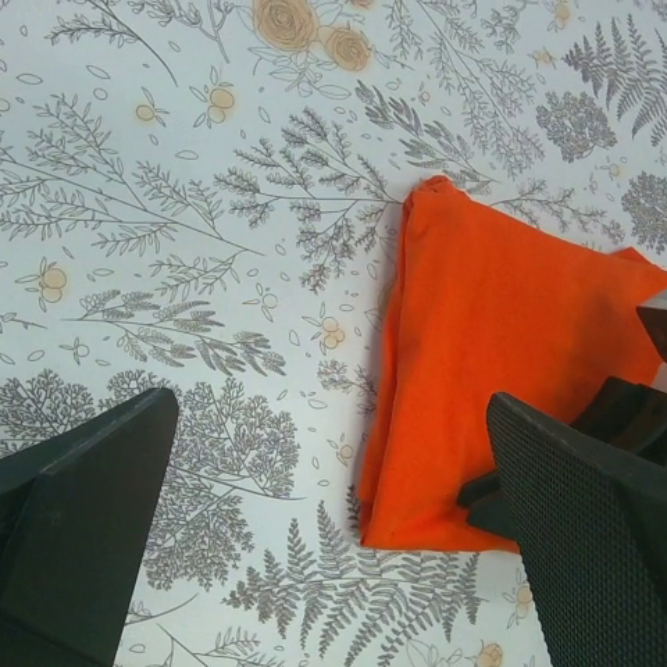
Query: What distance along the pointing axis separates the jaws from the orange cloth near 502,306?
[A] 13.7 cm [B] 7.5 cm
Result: [A] 13.7 cm
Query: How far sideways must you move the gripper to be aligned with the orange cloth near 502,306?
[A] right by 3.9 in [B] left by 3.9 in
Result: [A] right by 3.9 in
